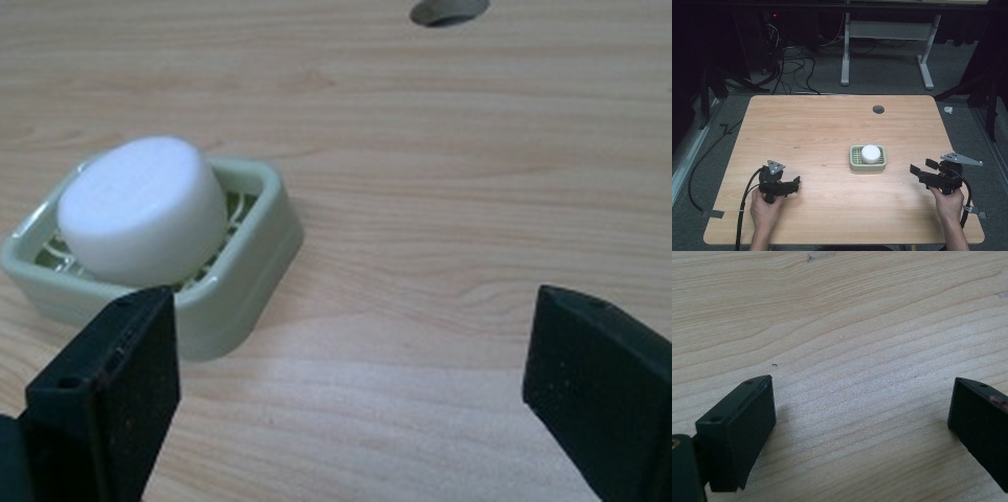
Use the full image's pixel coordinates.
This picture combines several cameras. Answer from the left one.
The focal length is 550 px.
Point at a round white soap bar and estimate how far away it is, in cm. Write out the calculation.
Position in the image: (142, 205)
Opposite edges: (70, 253), (214, 181)
Size in pixels = √((214 − 70)² + (253 − 181)²) = 161 px
Physical size ≈ 6.3 cm
Depth = focal length × physical size ÷ size in pixels = 550 × 6.3 ÷ 161 = 21.5 cm
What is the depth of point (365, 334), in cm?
20.9
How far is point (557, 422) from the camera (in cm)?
9.3
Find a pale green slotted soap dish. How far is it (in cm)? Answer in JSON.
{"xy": [261, 271], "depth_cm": 22.2}
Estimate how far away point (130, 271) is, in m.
0.209
